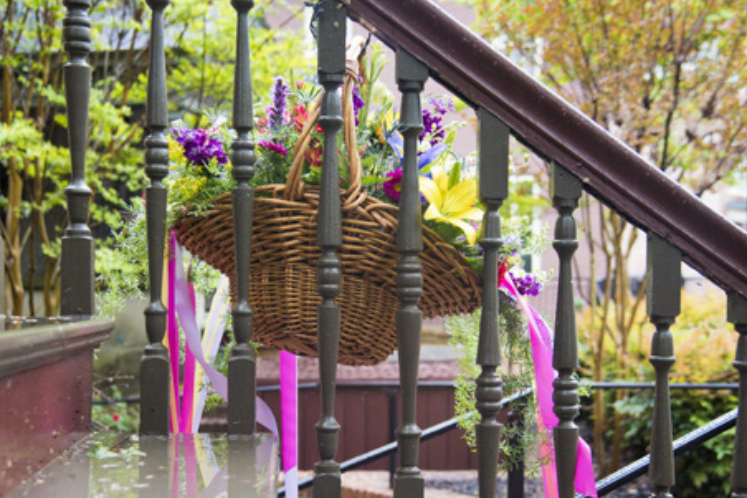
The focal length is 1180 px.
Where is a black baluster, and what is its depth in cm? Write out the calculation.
Position in the image: (564, 330)
Edge pixels: (557, 164), (564, 495)
Span in the image = sqrt((564 - 557)^2 + (495 - 164)^2) = 331 px
Physical span: about 41.6 cm
Distance = focal length * physical span / span in the image = 1180 * 41.6 / 331 = 148.3 cm
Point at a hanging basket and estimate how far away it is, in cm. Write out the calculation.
Position in the image: (303, 252)
Edge pixels: (184, 219), (468, 311)
Span in the image = sqrt((468 - 184)^2 + (311 - 219)^2) = 299 px
Physical span: about 38.7 cm
Distance = focal length * physical span / span in the image = 1180 * 38.7 / 299 = 152.7 cm
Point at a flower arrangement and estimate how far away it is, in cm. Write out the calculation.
Position in the image: (379, 181)
Edge pixels: (180, 121), (541, 287)
Span in the image = sqrt((541 - 180)^2 + (287 - 121)^2) = 397 px
Physical span: about 52.7 cm
Distance = focal length * physical span / span in the image = 1180 * 52.7 / 397 = 156.6 cm
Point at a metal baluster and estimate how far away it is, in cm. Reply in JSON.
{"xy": [329, 239], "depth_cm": 145.6}
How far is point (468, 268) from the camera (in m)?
1.50
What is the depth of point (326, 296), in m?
1.48
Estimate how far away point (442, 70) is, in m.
1.49
